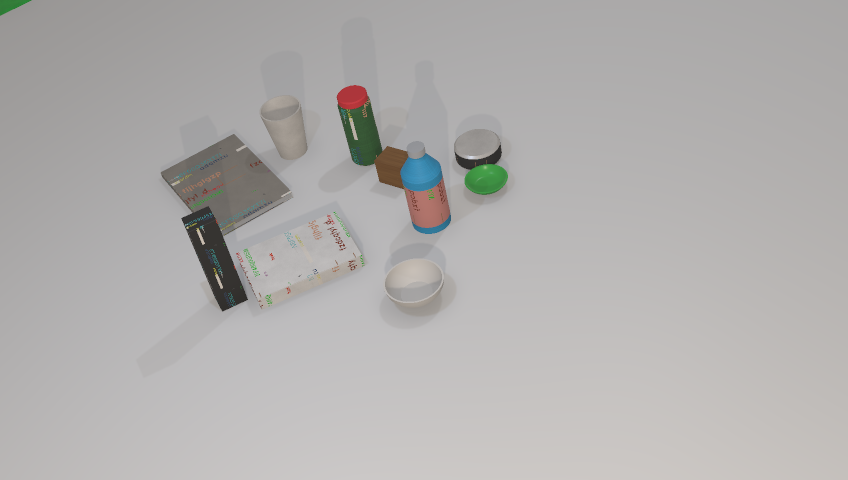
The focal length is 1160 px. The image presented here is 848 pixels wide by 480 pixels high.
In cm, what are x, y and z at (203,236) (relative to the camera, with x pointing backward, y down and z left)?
(-184.6, -0.6, 35.0)

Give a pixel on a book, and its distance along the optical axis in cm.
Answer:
(227,183), 218.2 cm

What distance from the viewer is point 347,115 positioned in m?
2.085

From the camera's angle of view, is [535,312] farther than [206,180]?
No

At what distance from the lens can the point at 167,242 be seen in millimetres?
2109

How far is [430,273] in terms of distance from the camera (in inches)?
75.54

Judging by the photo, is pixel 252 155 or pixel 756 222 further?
pixel 252 155

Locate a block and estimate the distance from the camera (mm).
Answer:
(391, 166), 2079 mm

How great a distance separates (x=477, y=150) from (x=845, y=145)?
0.635 metres

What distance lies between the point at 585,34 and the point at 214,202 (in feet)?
2.696

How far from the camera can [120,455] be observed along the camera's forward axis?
5.809 ft

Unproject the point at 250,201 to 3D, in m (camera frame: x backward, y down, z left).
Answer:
(-2.132, -0.071, 0.318)

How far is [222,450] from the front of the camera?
1745mm

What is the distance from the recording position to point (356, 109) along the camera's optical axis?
2.078 m

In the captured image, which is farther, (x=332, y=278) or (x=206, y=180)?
(x=206, y=180)

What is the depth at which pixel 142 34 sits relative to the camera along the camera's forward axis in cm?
264.3

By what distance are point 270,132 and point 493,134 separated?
419 millimetres

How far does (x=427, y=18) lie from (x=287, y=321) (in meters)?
0.873

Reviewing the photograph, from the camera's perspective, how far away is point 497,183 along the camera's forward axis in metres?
2.069
